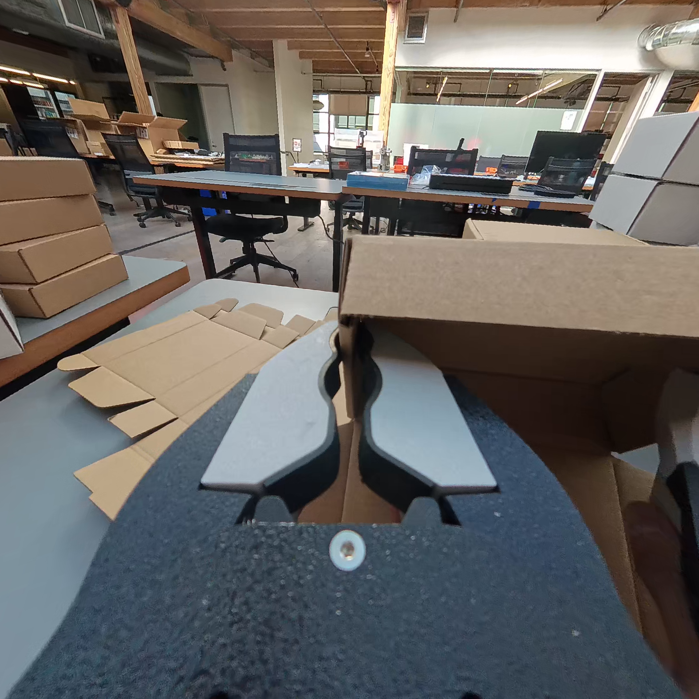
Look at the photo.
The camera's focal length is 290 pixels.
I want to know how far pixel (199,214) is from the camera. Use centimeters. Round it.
206cm
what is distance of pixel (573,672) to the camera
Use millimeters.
38mm
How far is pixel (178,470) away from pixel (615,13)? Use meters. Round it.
8.32m
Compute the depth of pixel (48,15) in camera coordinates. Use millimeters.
4295mm
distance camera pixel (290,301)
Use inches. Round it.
21in
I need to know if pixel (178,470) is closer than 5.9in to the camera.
Yes
